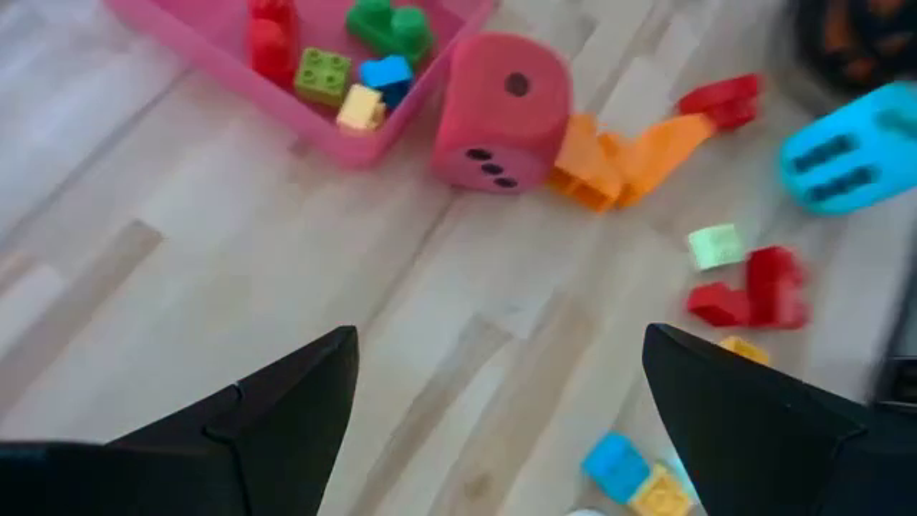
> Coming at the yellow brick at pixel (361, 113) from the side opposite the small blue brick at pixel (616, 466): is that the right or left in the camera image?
Left.
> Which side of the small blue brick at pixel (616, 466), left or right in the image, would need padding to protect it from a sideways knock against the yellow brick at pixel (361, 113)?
Left.
